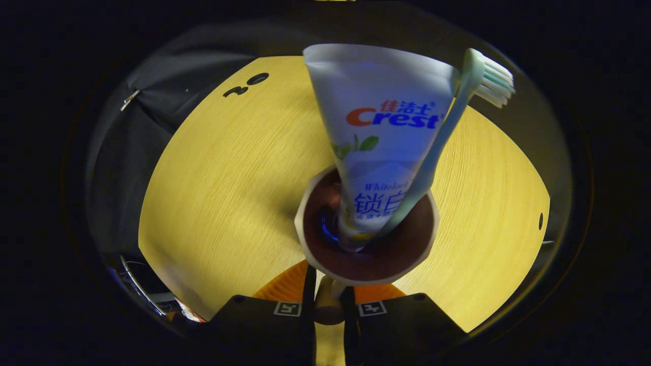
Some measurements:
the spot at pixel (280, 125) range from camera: 23 cm
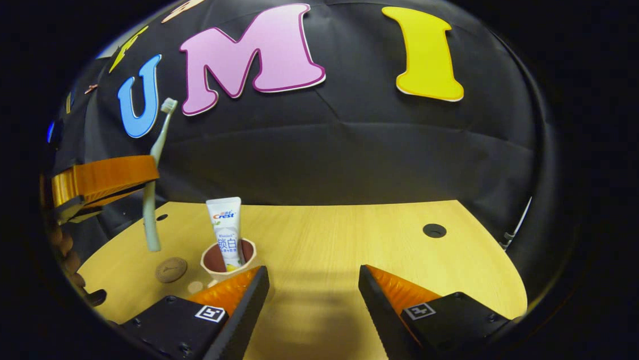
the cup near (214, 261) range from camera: 20 cm
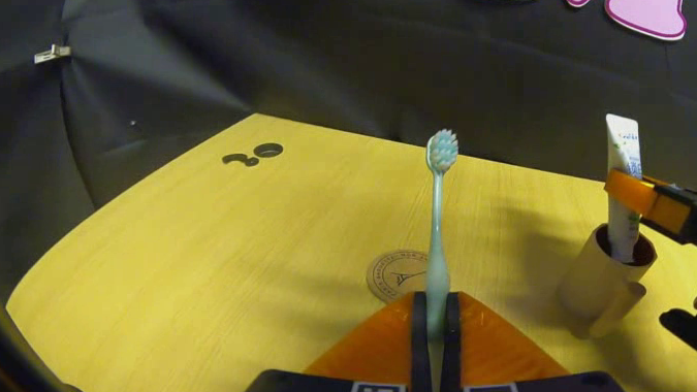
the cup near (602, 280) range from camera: 23 cm
